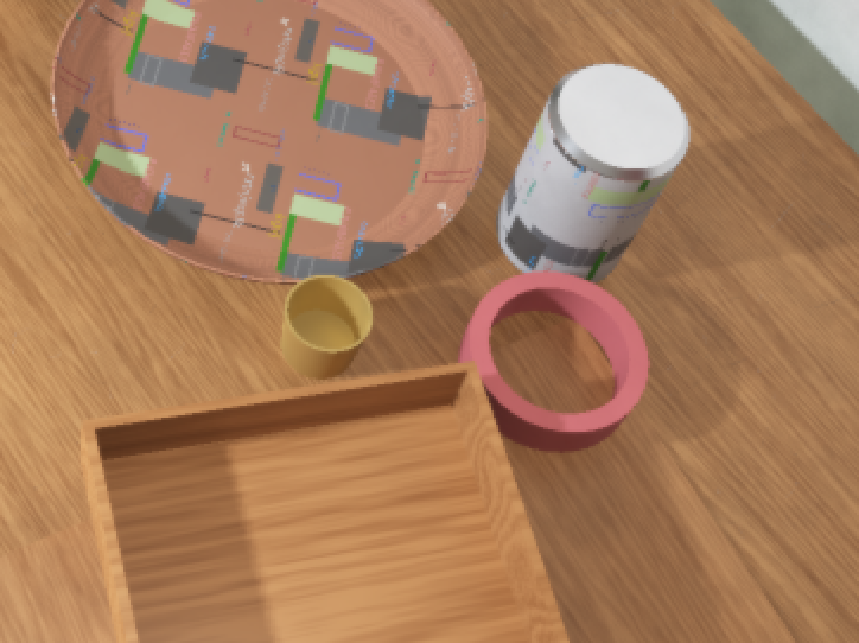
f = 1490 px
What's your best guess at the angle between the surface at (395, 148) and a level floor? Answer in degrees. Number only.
0

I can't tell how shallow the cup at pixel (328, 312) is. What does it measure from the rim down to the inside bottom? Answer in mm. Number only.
28

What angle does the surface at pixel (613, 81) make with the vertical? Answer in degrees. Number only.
90

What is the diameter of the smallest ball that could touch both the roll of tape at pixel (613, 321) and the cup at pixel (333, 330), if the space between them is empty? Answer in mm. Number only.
53

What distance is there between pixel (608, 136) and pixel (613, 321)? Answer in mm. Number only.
104

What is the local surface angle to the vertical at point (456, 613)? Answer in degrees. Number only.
90

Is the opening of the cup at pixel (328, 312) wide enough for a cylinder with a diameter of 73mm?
no

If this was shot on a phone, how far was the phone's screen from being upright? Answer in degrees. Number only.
56

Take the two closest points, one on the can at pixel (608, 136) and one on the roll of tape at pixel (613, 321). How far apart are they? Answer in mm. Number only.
5

